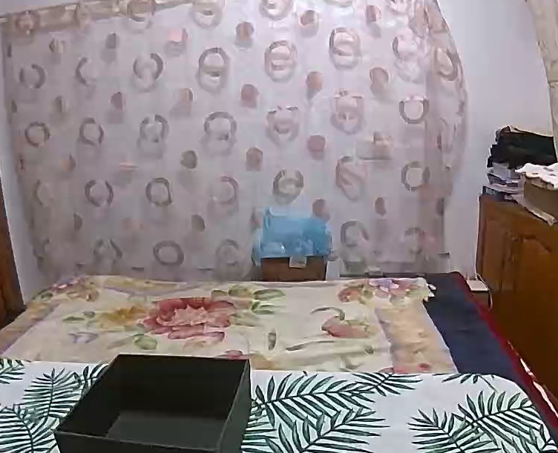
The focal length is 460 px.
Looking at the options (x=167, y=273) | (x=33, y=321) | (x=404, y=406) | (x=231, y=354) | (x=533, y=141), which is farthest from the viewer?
(x=167, y=273)

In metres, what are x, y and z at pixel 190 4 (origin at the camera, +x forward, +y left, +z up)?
(2.081, 0.381, 1.140)

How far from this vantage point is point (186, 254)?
2.298 meters

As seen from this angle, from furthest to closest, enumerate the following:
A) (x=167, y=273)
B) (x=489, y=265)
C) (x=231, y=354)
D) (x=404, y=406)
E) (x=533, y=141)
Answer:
(x=167, y=273), (x=489, y=265), (x=533, y=141), (x=231, y=354), (x=404, y=406)

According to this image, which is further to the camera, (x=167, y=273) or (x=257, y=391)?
(x=167, y=273)

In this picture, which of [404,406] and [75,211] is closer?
[404,406]

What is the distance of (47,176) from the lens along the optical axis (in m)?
2.203

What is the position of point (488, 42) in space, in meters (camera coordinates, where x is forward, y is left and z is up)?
(2.086, -1.105, 1.011)

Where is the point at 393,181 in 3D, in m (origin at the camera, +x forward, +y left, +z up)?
(2.226, -0.567, 0.240)

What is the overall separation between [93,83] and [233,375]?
2.136 metres

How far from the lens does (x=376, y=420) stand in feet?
1.254

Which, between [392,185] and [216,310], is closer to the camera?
[216,310]

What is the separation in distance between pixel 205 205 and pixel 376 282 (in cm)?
104.5

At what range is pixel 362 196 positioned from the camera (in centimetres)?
225.3

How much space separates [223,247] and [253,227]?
7.03 inches

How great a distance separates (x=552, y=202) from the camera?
1591 mm

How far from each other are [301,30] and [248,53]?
0.935ft

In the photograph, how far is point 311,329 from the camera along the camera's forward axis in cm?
124.5

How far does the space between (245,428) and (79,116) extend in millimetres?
2172

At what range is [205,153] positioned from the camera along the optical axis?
222.2cm

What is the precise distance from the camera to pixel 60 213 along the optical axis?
2.246 m

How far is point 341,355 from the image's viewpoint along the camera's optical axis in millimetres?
1078

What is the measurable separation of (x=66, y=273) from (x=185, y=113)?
3.546 ft
